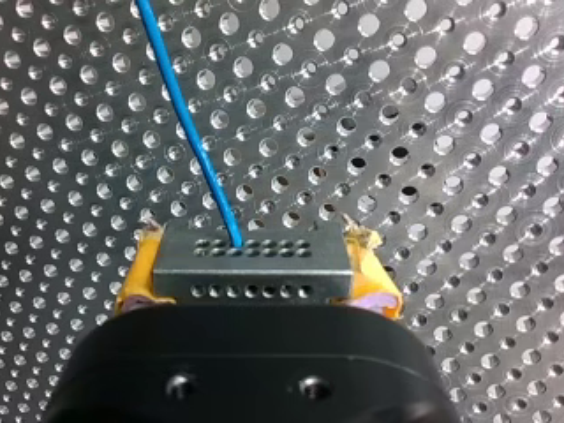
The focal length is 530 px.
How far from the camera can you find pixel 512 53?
229 millimetres

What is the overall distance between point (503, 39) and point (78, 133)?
0.211 meters

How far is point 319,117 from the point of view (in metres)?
0.255

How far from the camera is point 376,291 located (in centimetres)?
11.3

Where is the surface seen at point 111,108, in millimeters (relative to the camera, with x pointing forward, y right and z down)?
(276, -89, -54)

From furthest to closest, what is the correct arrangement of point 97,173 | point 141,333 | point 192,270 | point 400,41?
point 97,173 → point 400,41 → point 192,270 → point 141,333

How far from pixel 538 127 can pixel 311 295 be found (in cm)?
17.2

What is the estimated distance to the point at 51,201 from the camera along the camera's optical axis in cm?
30.7

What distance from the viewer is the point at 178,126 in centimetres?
27.2

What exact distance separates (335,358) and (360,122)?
0.614ft

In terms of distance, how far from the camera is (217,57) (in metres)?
0.255

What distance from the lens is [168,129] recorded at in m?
0.273

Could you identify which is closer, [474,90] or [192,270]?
[192,270]

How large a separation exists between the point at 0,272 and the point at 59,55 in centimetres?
15.0

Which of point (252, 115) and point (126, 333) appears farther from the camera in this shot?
point (252, 115)

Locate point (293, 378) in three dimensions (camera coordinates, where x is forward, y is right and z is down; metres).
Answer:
(0.075, 0.002, 0.024)

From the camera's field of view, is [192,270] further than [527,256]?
No

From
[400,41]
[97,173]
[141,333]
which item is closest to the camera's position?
[141,333]

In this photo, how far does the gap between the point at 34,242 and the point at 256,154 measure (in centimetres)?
15.6

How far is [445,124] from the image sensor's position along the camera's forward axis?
245mm

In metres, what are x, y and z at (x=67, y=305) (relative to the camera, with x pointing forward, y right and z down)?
(0.332, -0.137, 0.060)

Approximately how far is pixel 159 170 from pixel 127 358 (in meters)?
0.216

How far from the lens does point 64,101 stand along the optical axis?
10.97 inches
